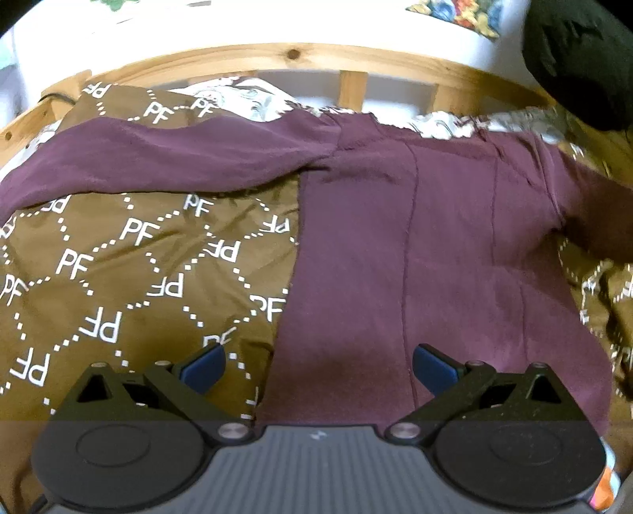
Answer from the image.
Q: Work out how far the spot at (308, 68) is from the camera's viewpoint. No need to be exact.
A: 403 mm
Q: From the camera's point of view, is the spot at (481, 48) or the spot at (546, 268) farther away?
A: the spot at (481, 48)
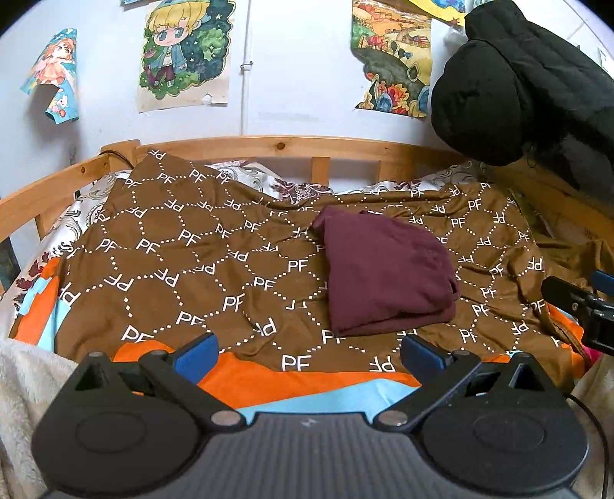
Q: Work out how far the spot at (392, 134) is from the camera's viewpoint. No need to be exact.
A: 755 mm
Q: From the camera's point of view, is the spot at (142, 350) or the spot at (296, 202) farther away?
A: the spot at (296, 202)
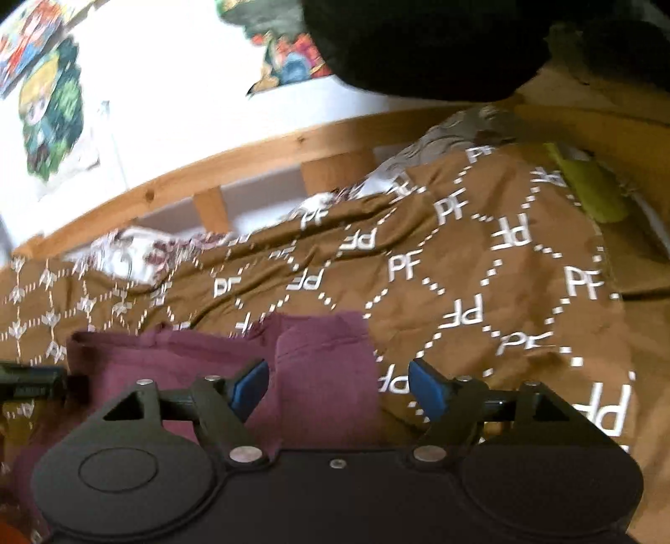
Q: Work out how far the spot at (326, 202) is from the camera's viewpoint. No need to be exact.
A: 454 mm
Q: From the camera's point of view, is the spot at (412, 239) or the spot at (512, 298) farther away?
A: the spot at (412, 239)
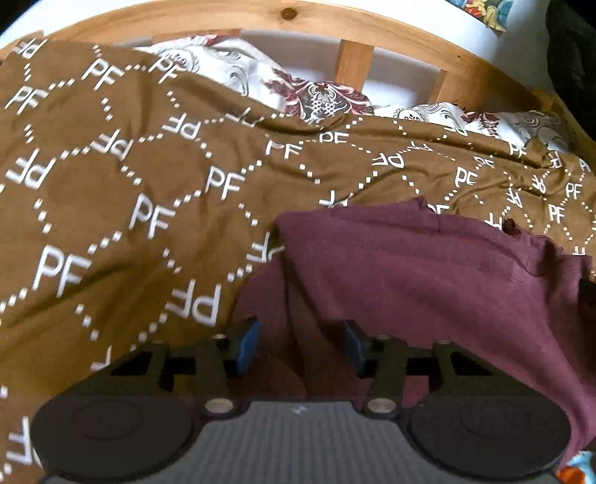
Q: Work out how far the spot at (221, 209) is from the camera's viewpoint. No need to be exact.
A: 208 mm
Q: From the camera's point of view, is the spot at (354, 464) or the spot at (171, 259) farther away?
A: the spot at (171, 259)
